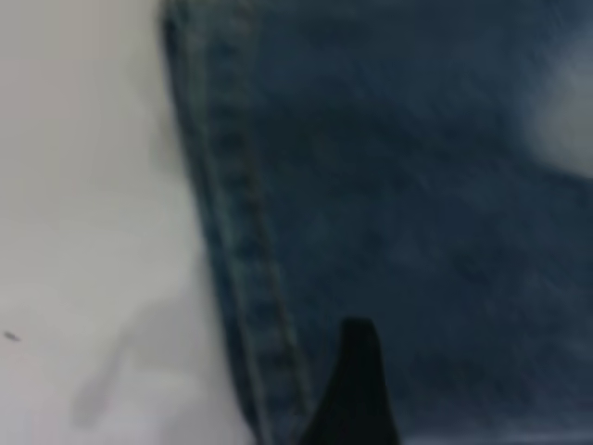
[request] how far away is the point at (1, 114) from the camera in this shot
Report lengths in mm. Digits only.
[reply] 170
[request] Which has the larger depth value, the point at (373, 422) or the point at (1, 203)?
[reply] point at (1, 203)
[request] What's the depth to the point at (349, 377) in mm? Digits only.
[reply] 100
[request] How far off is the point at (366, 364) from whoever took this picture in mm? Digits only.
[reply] 105
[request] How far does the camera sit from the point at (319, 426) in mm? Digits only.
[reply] 86
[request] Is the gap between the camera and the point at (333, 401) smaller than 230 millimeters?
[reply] Yes.
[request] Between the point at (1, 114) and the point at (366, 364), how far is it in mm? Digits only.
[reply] 134
